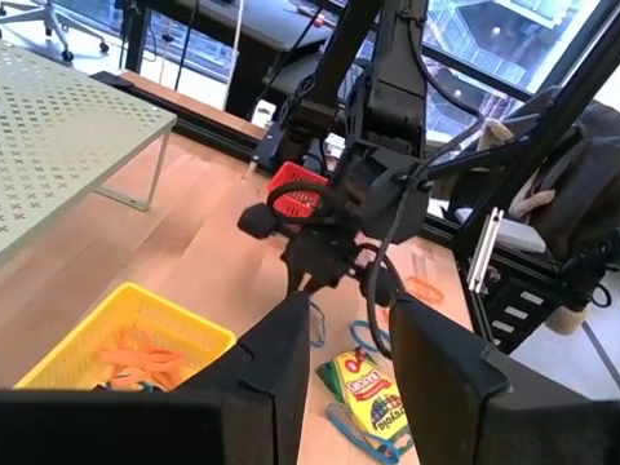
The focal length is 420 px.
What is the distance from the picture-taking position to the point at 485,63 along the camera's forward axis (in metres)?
3.06

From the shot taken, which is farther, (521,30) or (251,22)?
(521,30)

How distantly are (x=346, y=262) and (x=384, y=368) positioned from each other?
0.16 meters

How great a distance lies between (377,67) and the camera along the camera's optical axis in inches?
16.08

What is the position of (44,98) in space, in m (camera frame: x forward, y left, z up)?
(0.412, 0.265, 0.133)

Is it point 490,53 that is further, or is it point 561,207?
point 490,53

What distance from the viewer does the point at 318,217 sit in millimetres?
424

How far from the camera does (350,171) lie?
0.40 m

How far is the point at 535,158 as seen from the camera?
0.67 metres

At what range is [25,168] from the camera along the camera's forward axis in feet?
1.07

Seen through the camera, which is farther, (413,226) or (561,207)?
(561,207)

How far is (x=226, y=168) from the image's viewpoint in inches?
28.05

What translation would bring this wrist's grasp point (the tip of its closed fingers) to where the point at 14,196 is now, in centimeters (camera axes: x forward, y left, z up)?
(19.0, 22.4, 4.6)

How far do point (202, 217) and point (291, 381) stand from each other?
0.53m

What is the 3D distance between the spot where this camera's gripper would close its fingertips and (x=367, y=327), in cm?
44.3

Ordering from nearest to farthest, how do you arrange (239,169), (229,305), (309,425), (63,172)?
1. (63,172)
2. (309,425)
3. (229,305)
4. (239,169)

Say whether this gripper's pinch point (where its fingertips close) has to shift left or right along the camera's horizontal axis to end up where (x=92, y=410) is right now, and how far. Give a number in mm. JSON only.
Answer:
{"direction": "left", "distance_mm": 28}

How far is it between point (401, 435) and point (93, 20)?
3639 mm

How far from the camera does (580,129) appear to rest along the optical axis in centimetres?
115.2

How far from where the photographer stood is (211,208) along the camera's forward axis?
0.61 meters

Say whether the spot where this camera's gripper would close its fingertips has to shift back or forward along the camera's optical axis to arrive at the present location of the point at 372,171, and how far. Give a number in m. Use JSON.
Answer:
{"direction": "forward", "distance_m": 0.255}

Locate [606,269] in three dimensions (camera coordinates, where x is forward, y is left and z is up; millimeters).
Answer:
(767, -547, -68)

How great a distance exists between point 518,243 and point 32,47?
3.11 meters

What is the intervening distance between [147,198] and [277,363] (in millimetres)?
540

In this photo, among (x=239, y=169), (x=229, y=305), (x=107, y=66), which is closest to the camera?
(x=229, y=305)

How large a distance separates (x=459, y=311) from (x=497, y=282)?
0.21m

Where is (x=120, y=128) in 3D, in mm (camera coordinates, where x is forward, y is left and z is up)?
(424, 193, 106)
